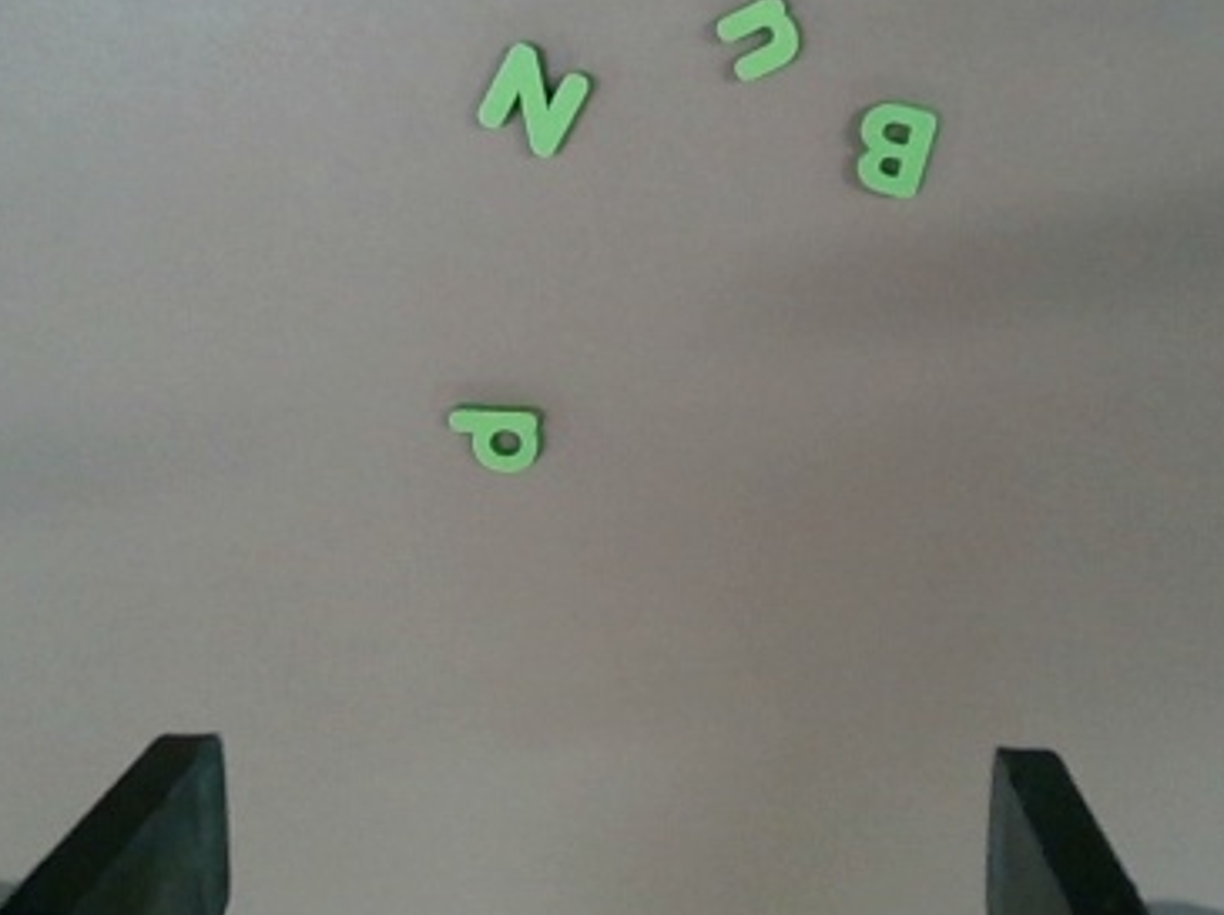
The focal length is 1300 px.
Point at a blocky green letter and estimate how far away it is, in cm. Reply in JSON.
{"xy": [521, 85], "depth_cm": 44.5}
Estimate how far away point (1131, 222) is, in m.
0.468
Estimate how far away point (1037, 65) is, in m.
0.452
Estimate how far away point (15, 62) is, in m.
0.448
